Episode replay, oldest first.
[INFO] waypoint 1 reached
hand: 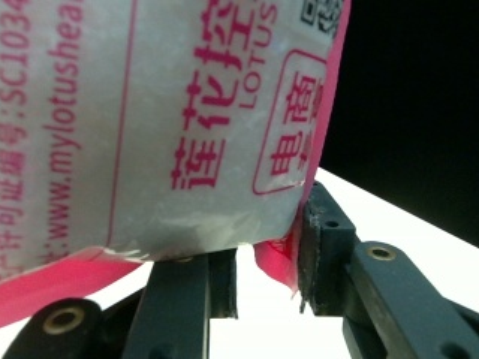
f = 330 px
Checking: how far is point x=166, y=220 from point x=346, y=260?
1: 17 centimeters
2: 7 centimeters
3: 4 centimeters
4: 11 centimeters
3
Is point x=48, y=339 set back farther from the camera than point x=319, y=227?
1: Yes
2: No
2
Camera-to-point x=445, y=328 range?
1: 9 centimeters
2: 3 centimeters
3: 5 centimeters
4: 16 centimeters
3
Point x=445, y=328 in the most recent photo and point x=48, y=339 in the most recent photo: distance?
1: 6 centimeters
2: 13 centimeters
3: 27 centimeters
1
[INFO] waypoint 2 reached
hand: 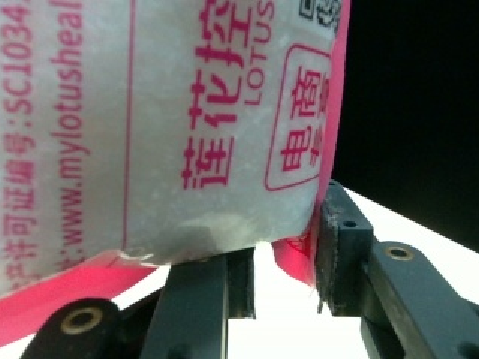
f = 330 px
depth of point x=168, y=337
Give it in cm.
5 centimeters.
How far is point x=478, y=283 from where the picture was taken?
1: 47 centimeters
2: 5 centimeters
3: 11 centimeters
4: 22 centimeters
4
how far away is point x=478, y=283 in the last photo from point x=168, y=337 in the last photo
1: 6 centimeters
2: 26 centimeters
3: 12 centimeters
2
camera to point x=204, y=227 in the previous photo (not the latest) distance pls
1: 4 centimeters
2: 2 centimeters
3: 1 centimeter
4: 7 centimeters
4
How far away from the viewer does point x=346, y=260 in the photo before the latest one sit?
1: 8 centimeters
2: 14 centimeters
1
